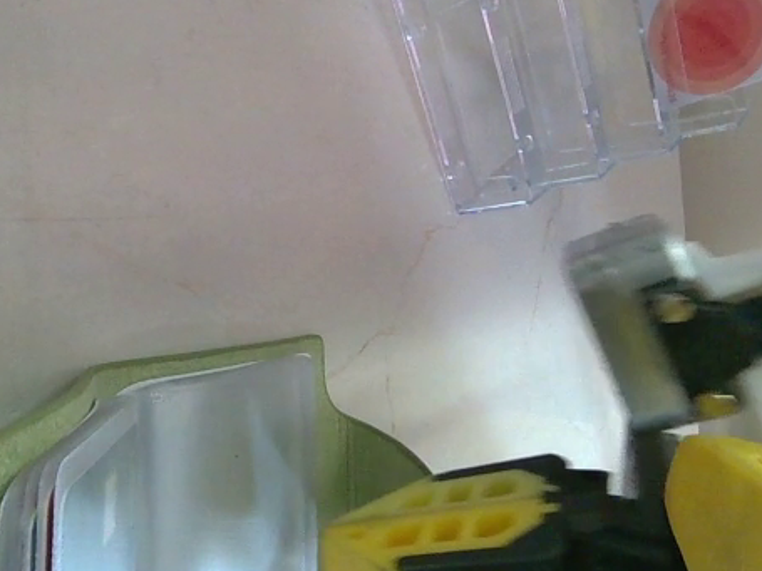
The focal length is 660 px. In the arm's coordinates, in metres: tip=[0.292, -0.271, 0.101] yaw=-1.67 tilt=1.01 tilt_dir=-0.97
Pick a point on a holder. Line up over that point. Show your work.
Holder: pixel (149, 387)
Where the gripper would land: (58, 419)
Offset right in the image ≈ 0.025 m
Offset up in the image ≈ 0.004 m
Image right, in the arm's axes = (cos(yaw), sin(yaw)) = (cos(-1.67), sin(-1.67)) = (-0.099, -0.995)
Image up, in the arm's axes = (-sin(yaw), cos(yaw)) = (0.995, -0.099)
Move = offset right * image right + offset up * image up = 0.025 * (-0.099, -0.995) + 0.004 * (0.995, -0.099) = (0.002, -0.025) m
Goal = tip + move = (0.292, -0.271) + (0.002, -0.025) = (0.294, -0.296) m
Distance to move = sqrt(0.002^2 + (-0.025)^2) = 0.025 m
Lined up already (within 0.02 m)? 0.025 >= 0.02, so no
